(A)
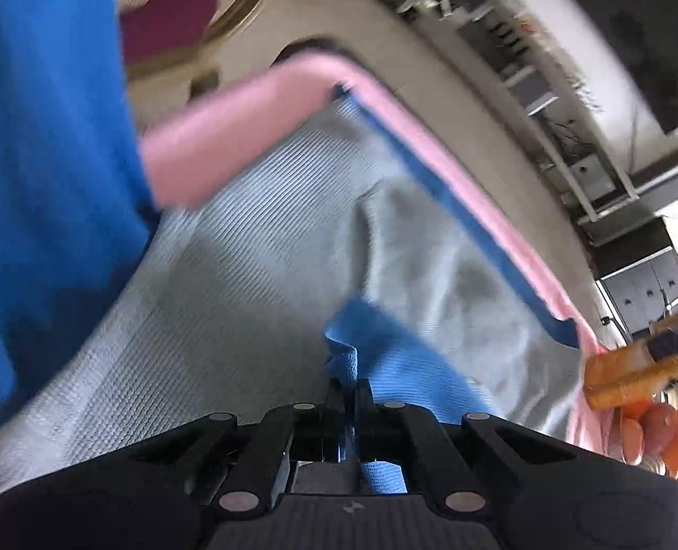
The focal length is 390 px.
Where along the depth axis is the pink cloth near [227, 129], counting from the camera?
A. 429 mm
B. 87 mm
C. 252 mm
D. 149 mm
C
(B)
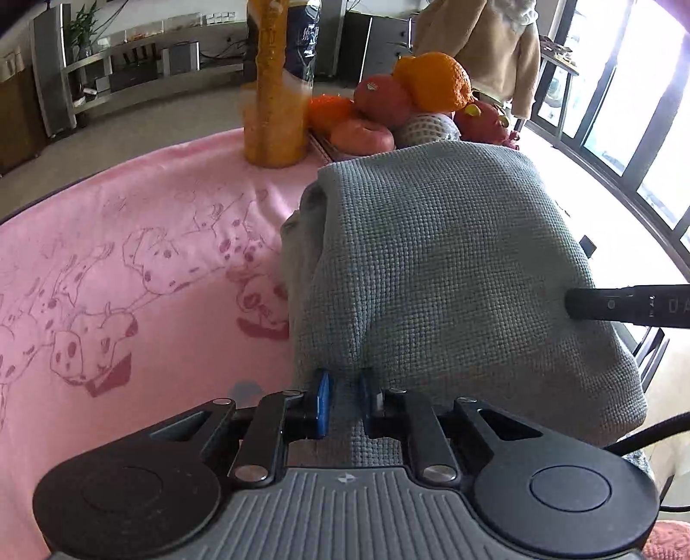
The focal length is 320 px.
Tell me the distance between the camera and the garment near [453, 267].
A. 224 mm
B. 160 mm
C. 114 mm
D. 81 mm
B
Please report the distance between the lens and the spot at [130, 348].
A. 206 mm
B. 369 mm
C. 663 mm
A
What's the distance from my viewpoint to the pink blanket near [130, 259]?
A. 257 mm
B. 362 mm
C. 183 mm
A
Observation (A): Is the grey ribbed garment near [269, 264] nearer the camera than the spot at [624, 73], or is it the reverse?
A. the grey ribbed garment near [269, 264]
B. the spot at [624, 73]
A
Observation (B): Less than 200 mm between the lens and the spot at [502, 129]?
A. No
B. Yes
A
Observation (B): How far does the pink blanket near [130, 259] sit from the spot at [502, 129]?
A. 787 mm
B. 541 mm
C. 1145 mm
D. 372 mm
B
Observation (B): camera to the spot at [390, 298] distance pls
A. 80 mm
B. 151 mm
B
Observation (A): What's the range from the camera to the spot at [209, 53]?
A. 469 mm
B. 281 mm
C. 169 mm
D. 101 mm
B
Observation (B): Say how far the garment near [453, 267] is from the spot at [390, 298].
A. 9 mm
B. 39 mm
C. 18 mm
B
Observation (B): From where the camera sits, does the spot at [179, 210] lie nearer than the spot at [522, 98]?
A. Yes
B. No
A
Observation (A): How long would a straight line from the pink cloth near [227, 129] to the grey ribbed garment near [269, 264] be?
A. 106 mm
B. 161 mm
A
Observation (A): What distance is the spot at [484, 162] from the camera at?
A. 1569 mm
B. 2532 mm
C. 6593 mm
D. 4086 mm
A
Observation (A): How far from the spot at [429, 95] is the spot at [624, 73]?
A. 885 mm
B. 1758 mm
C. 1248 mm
C
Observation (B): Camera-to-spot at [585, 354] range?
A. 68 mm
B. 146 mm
B
